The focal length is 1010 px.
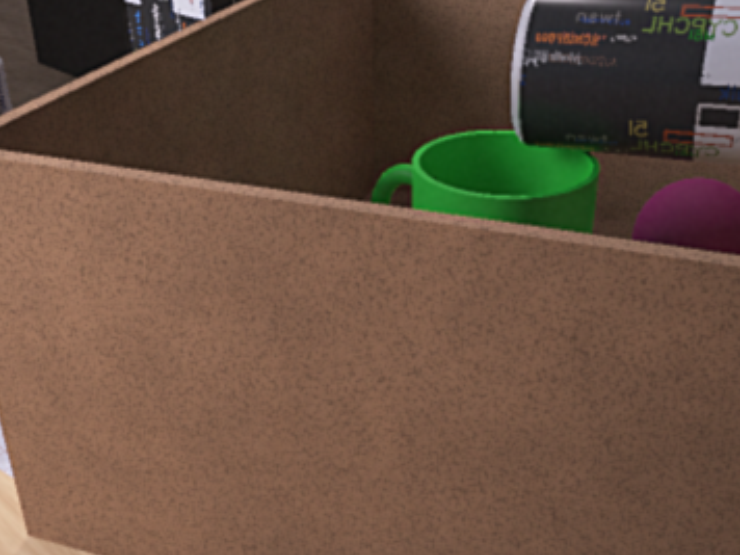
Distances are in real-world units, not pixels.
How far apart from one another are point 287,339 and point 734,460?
13.8 cm

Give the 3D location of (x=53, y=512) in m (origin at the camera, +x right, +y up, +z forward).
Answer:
(-0.129, -0.095, 0.404)

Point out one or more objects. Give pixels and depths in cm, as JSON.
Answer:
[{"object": "can", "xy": [647, 71], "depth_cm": 43.0}]

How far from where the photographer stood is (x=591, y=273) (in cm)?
27.2

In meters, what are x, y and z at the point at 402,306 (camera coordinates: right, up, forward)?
(0.010, -0.009, 0.298)

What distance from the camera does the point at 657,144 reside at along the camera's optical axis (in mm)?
448

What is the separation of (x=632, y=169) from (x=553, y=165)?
0.176 metres

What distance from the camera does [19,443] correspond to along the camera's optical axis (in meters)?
0.392

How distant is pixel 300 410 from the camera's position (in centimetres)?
33.1

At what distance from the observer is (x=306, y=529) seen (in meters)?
0.355

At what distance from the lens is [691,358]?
0.272m

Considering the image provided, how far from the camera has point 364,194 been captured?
721mm

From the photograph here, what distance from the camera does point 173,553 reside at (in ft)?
1.274
